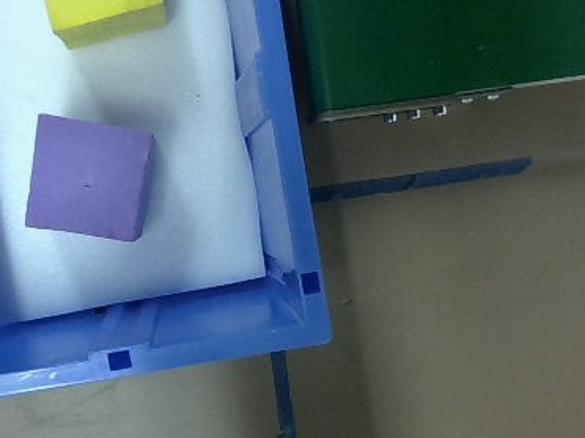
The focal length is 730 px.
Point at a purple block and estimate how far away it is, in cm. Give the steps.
Position in the image: (91, 167)
Opposite edges: (34, 170), (149, 186)
Span in pixels = sqrt((149 - 34)^2 + (186 - 170)^2) = 116 px
True span: about 5.9 cm
Distance from the camera = focal length * true span / span in pixels = 730 * 5.9 / 116 = 37.1 cm
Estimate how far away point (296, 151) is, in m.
0.333
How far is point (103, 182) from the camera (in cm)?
37.6
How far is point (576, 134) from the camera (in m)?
0.471
